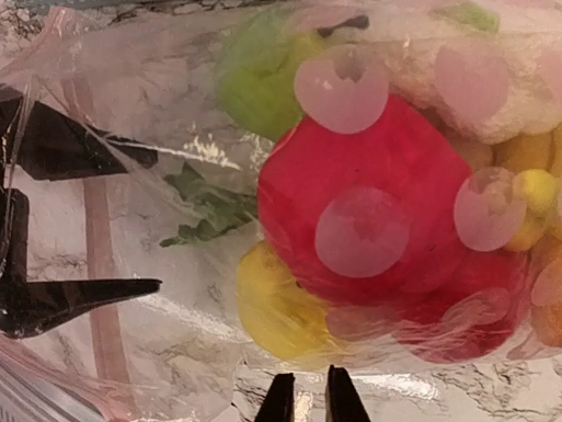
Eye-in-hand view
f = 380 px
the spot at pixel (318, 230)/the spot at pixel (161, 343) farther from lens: spot at pixel (161, 343)
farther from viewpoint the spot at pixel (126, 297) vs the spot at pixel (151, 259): spot at pixel (151, 259)
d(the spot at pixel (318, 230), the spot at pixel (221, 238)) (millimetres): 144
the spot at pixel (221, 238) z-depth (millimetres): 241
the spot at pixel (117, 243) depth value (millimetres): 263
